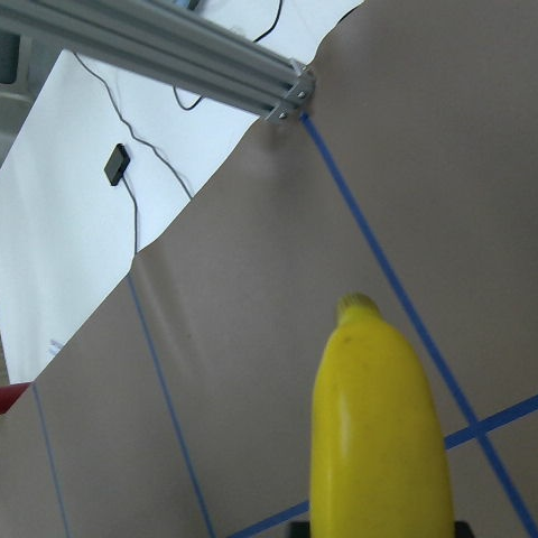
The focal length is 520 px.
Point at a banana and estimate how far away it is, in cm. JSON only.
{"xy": [379, 462], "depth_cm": 12.1}
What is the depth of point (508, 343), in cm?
40.8
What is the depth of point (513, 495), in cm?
40.2
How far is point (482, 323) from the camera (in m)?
0.421
